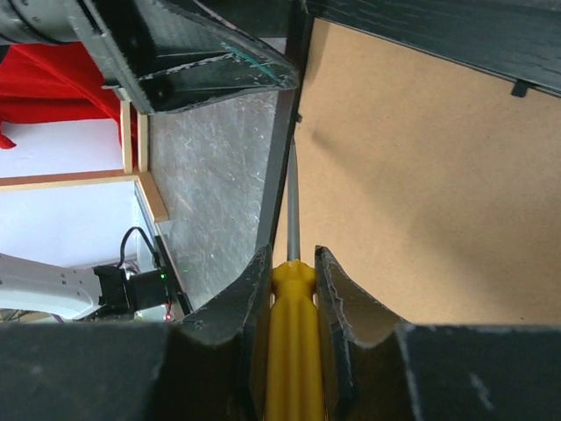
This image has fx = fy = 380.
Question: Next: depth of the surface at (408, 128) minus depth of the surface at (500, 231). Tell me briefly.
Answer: 2.8cm behind.

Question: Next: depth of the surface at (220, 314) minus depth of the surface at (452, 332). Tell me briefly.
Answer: 4.9cm behind.

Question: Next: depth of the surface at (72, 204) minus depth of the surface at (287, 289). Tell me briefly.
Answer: 73.8cm behind.

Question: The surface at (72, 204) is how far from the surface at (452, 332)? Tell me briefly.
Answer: roughly 94.7cm

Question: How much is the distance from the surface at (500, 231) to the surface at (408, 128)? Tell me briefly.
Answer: I'd say 5.4cm.

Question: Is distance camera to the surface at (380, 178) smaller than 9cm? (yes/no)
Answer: no

